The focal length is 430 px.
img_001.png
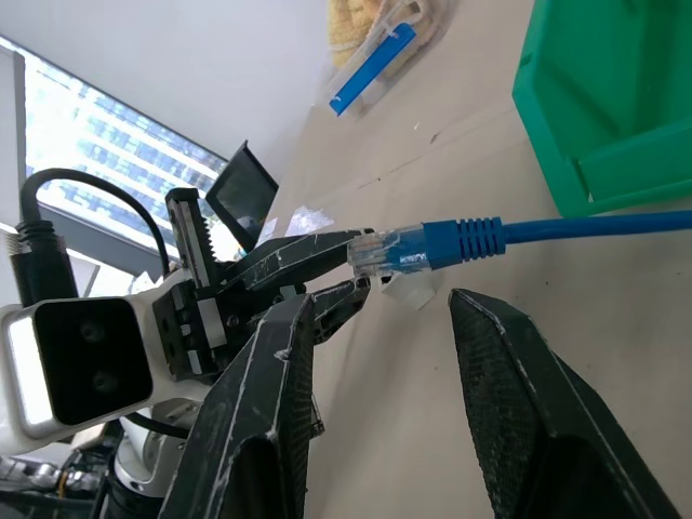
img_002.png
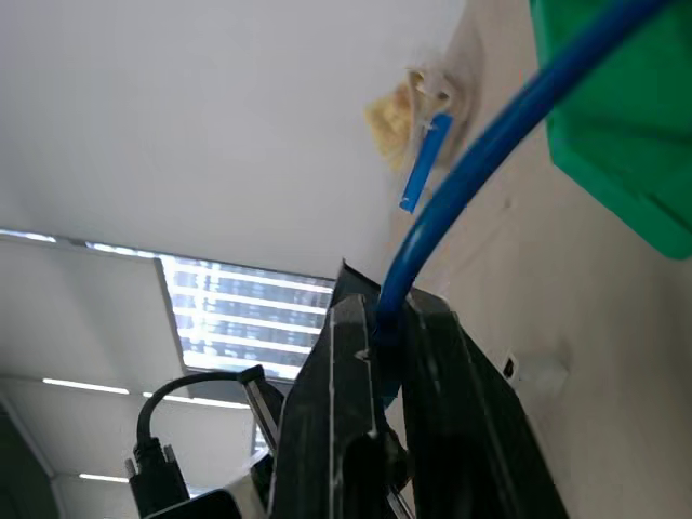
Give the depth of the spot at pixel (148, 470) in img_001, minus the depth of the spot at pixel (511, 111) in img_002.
23.5 cm
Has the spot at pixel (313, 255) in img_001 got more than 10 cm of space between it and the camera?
Yes
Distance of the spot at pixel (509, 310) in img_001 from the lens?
7.8 cm
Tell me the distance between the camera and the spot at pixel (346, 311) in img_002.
8.0 cm
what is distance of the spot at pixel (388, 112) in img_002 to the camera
55.7 cm
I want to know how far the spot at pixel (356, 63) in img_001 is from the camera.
51.9 cm
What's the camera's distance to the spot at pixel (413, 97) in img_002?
50.2 cm
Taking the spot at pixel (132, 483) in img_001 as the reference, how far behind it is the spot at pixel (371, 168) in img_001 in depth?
17.0 cm
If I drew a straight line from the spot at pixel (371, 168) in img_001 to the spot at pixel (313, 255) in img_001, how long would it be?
31.7 cm
